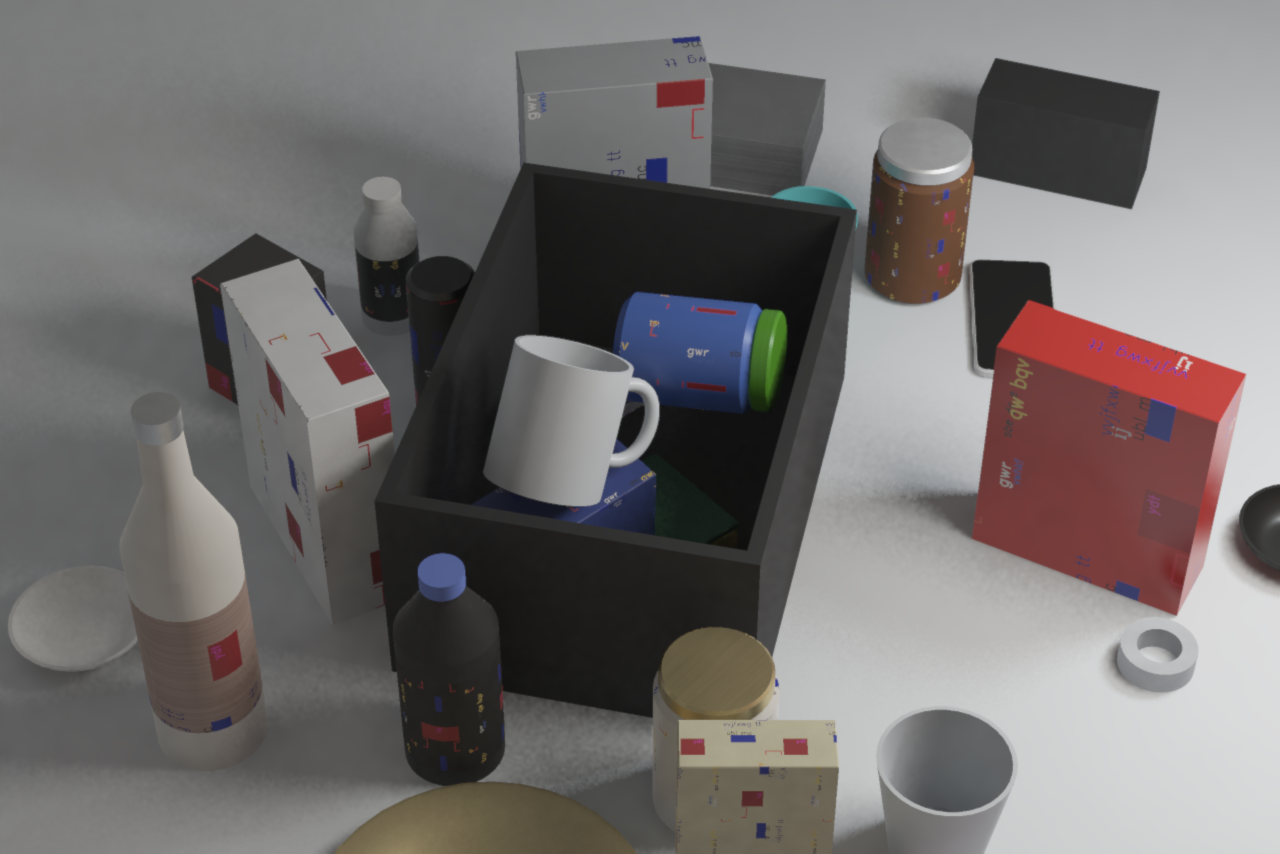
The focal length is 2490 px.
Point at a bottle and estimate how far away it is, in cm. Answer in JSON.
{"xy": [384, 256], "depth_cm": 197.2}
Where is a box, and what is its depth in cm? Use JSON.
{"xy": [1104, 455], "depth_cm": 174.0}
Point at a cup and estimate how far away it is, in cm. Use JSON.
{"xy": [943, 779], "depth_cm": 165.6}
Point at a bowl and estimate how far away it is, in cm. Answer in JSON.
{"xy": [74, 619], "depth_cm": 179.5}
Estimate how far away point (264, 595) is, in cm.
181.7
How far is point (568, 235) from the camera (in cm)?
194.3
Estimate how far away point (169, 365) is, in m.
2.002
